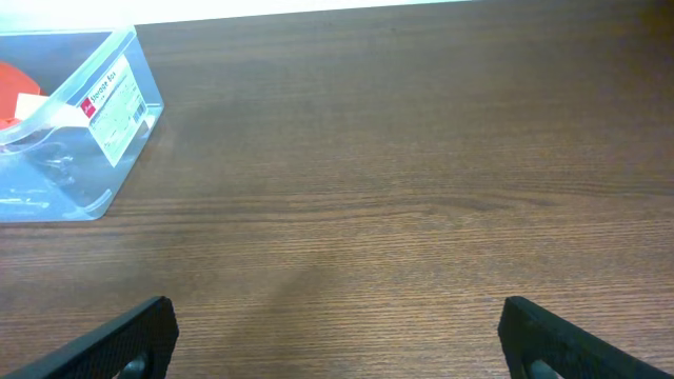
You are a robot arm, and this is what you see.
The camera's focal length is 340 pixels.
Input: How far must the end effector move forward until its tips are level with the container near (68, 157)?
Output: 0.154 m
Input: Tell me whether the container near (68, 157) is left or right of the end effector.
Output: left
